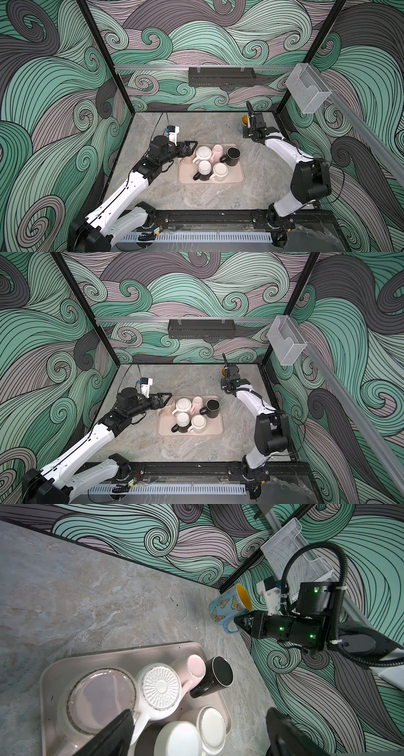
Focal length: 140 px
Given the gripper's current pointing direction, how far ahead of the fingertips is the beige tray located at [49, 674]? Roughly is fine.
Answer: 0.12 m
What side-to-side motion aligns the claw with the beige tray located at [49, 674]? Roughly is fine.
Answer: Left: 0.25 m
